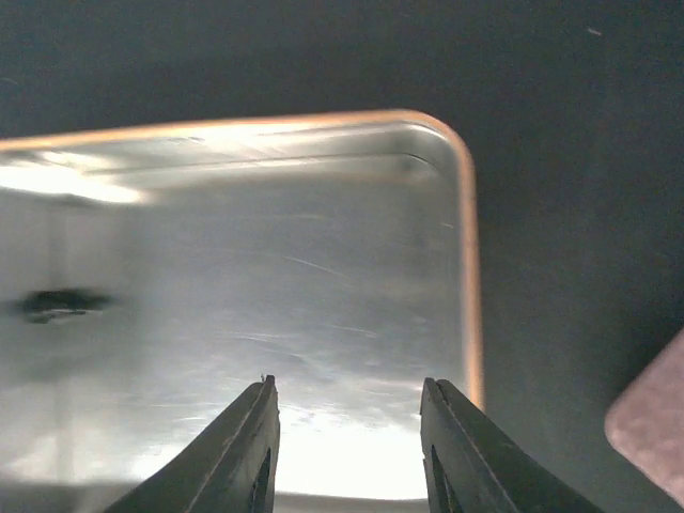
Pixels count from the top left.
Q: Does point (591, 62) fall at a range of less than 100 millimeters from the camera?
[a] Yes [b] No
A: b
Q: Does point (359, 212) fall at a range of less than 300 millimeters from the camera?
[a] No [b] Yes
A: b
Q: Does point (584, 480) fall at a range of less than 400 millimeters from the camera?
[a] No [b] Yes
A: b
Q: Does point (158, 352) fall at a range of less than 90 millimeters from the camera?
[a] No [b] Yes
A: a
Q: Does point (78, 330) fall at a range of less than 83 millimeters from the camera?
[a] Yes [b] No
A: b
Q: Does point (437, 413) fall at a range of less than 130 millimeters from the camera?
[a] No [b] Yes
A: b
